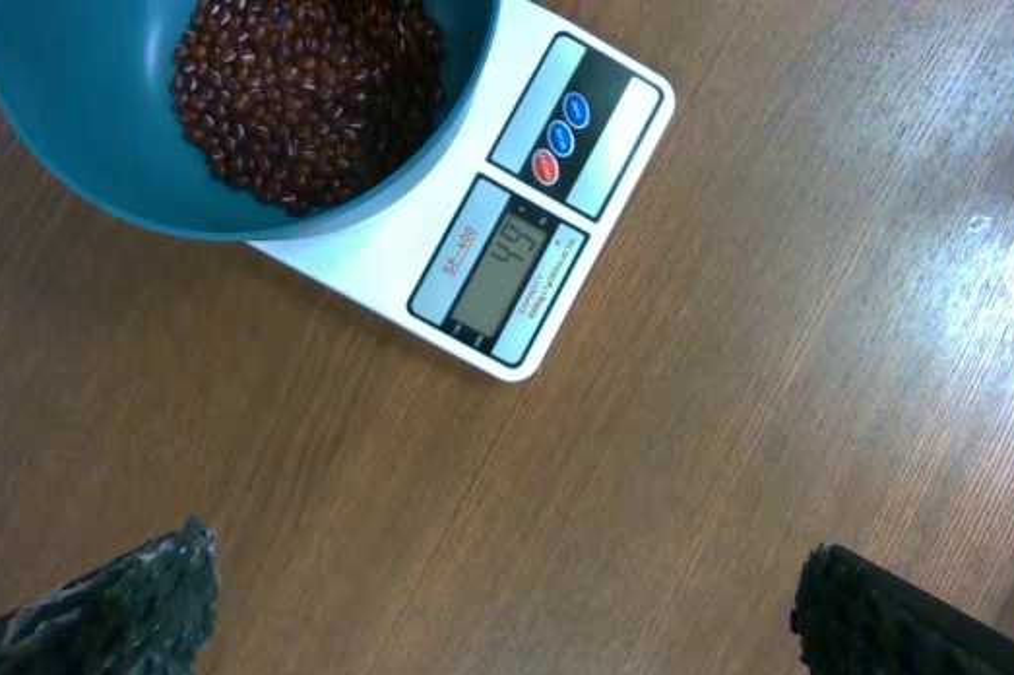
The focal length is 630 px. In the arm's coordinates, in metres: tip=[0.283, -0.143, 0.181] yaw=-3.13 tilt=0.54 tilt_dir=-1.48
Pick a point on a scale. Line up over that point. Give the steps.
Scale: pixel (466, 262)
Going straight down, the gripper lands at: (536, 460)
Gap right in the image ≈ -0.030 m
Gap up in the image ≈ 0.086 m
Image right, in the arm's axes = (cos(yaw), sin(yaw)) = (cos(-3.13), sin(-3.13)) = (-1.000, -0.012)
Image up, in the arm's axes = (-sin(yaw), cos(yaw)) = (0.012, -1.000)
Move = gap right × image right + gap up × image up = -0.030 × (-1.000, -0.012) + 0.086 × (0.012, -1.000) = (0.031, -0.086) m
Target = tip + move = (0.283, -0.143) + (0.031, -0.086) = (0.314, -0.229) m
Distance to move = √(0.031² + (-0.086)²) = 0.091 m
Lined up already (within 0.02 m)? 0.091 ≥ 0.02, so no
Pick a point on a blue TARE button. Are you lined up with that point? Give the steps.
Blue TARE button: pixel (574, 103)
Going straight down, the gripper lands at: (536, 460)
Gap right in the image ≈ 0.017 m
Gap up in the image ≈ 0.157 m
Image right, in the arm's axes = (cos(yaw), sin(yaw)) = (cos(-3.13), sin(-3.13)) = (-1.000, -0.012)
Image up, in the arm's axes = (-sin(yaw), cos(yaw)) = (0.012, -1.000)
Move = gap right × image right + gap up × image up = 0.017 × (-1.000, -0.012) + 0.157 × (0.012, -1.000) = (-0.015, -0.157) m
Target = tip + move = (0.283, -0.143) + (-0.015, -0.157) = (0.268, -0.300) m
Distance to move = √((-0.015)² + (-0.157)²) = 0.158 m
Lined up (within 0.02 m)? 0.158 ≥ 0.02, so no
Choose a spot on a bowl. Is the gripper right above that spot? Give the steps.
Bowl: pixel (78, 64)
Going straight down, the gripper lands at: (536, 460)
Gap right in the image ≈ -0.166 m
Gap up in the image ≈ 0.148 m
Image right, in the arm's axes = (cos(yaw), sin(yaw)) = (cos(-3.13), sin(-3.13)) = (-1.000, -0.012)
Image up, in the arm's axes = (-sin(yaw), cos(yaw)) = (0.012, -1.000)
Move = gap right × image right + gap up × image up = -0.166 × (-1.000, -0.012) + 0.148 × (0.012, -1.000) = (0.168, -0.146) m
Target = tip + move = (0.283, -0.143) + (0.168, -0.146) = (0.451, -0.289) m
Distance to move = √(0.168² + (-0.146)²) = 0.223 m
Lined up (within 0.02 m)? 0.223 ≥ 0.02, so no
